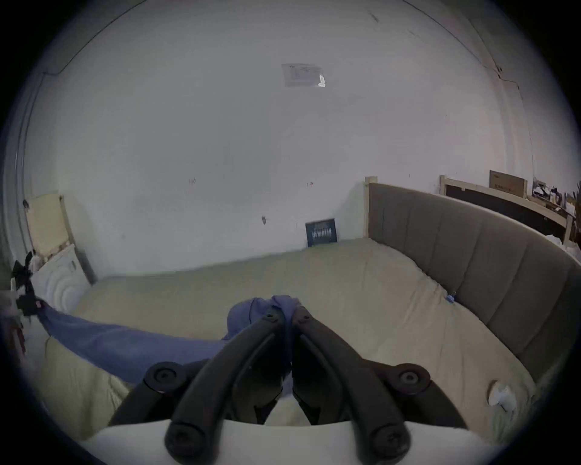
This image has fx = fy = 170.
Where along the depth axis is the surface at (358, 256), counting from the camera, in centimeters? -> about 74.3cm
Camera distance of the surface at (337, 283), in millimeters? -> about 601mm
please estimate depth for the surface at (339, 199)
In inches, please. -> about 37.1in
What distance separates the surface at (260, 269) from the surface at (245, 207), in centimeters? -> about 33.4cm
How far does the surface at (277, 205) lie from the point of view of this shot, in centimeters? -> about 90.2cm
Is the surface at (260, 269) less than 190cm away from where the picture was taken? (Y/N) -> Y
